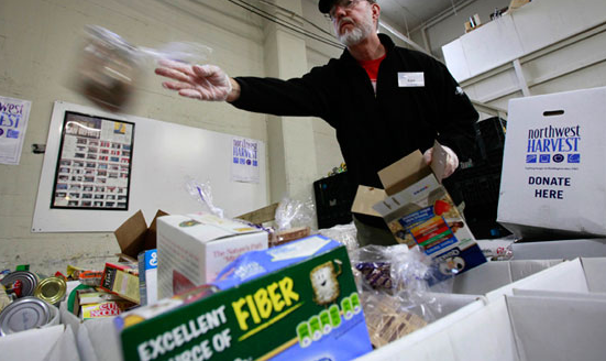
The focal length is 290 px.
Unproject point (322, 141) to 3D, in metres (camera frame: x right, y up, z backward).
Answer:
(0.26, 0.53, -3.93)

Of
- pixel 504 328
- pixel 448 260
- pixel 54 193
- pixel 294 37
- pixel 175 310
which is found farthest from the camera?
pixel 294 37

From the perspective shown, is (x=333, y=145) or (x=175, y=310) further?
(x=333, y=145)

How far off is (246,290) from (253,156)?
304 cm

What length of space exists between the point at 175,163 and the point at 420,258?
2570mm

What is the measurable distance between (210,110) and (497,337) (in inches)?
121

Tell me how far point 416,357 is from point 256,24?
13.6 feet

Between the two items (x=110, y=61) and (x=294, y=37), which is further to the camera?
(x=294, y=37)

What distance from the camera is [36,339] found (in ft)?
1.91

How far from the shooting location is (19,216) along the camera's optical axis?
6.41 feet

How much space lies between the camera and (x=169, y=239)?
0.44 metres

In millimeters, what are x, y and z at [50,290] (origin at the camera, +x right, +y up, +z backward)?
(-983, -425, -1091)

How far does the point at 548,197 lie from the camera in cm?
94

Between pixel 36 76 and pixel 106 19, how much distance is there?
85cm

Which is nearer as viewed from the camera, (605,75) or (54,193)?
(54,193)

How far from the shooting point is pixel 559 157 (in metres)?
0.95

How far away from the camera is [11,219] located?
76.1 inches

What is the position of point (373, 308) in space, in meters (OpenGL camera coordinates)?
(0.12, -0.22, -0.49)

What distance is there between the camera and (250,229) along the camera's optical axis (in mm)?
412

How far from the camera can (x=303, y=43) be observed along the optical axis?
12.1 ft

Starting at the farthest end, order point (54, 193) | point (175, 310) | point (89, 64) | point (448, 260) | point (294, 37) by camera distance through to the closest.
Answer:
point (294, 37), point (54, 193), point (89, 64), point (448, 260), point (175, 310)

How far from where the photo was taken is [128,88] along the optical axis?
1.14 m

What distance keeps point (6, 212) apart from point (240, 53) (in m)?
2.68
